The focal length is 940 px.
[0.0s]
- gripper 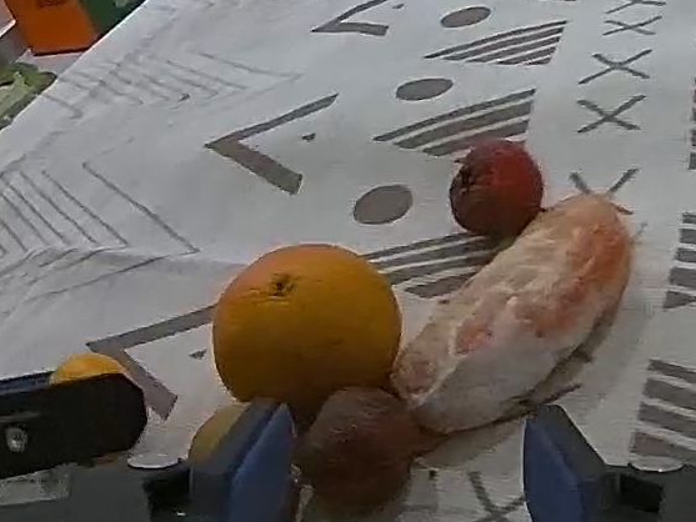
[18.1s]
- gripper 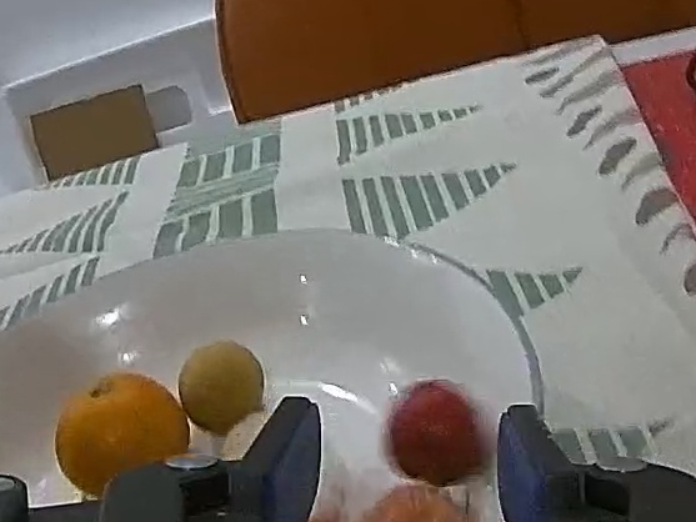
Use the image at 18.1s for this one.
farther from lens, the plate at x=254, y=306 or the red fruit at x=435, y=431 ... plate
